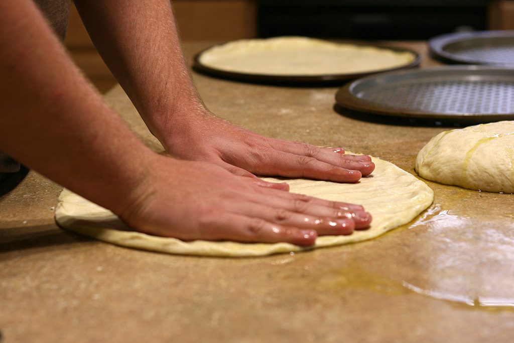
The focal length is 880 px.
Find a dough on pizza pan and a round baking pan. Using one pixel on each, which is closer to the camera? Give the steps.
Dough on pizza pan: pixel (300, 56), depth ~ 134.5 cm
Round baking pan: pixel (300, 78), depth ~ 114.1 cm
Depths: 114.1 < 134.5
Closer to the camera: round baking pan
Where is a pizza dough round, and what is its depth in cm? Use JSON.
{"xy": [371, 194], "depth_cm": 76.7}
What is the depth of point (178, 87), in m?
0.85
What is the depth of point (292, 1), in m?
1.78
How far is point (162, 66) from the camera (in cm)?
86.0
